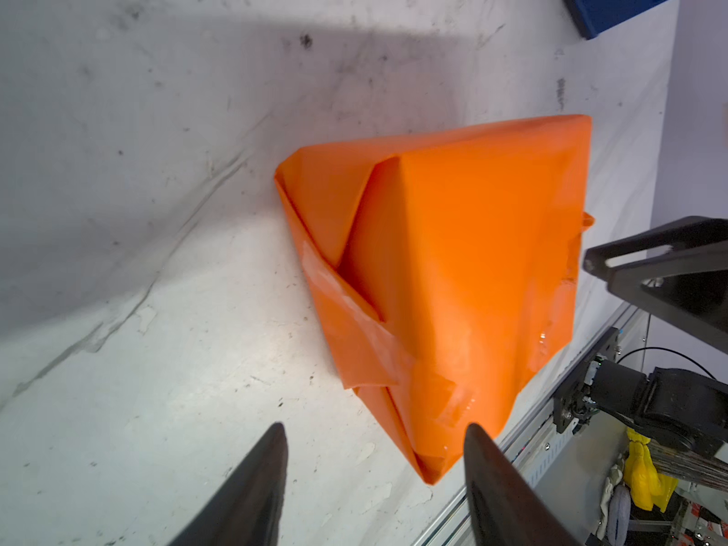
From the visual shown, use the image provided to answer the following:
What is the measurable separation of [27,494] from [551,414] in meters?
0.50

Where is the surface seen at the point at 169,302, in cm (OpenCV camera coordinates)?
(-8.3, 1.2, 13.7)

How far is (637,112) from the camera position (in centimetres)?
39.4

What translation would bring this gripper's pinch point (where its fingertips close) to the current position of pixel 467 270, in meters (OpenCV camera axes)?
(0.035, -0.051, 0.018)

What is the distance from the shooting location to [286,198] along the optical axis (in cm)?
14.4

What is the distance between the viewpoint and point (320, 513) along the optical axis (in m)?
0.21

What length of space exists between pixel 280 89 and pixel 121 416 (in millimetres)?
151

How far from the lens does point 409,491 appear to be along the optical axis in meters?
0.26

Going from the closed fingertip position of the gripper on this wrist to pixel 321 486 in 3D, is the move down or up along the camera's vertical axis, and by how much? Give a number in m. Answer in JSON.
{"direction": "down", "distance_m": 0.081}

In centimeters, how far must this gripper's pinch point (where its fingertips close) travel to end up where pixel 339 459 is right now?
13.3

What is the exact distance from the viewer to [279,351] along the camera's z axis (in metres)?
0.17

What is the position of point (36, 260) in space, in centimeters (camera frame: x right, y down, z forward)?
(-11.4, -0.4, 11.3)

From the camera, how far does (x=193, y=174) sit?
133mm

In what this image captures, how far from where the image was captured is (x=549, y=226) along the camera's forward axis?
0.14 metres

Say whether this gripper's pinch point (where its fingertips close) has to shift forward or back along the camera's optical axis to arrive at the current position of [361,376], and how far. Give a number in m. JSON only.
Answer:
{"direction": "forward", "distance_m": 0.058}

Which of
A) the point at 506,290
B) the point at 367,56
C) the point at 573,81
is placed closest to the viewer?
the point at 506,290

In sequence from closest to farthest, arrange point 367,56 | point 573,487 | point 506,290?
1. point 506,290
2. point 367,56
3. point 573,487

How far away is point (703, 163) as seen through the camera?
47.6 centimetres

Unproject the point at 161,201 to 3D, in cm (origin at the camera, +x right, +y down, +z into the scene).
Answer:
(-8.2, -2.7, 12.8)

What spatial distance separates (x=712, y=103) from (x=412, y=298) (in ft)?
2.20

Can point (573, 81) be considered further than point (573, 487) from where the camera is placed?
No

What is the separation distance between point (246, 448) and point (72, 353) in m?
0.09

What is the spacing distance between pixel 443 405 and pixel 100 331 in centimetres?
13.7

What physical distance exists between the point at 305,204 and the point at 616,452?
0.88 m

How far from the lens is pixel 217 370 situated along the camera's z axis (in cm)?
15.4

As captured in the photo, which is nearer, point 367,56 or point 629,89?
point 367,56

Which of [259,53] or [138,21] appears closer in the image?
[138,21]
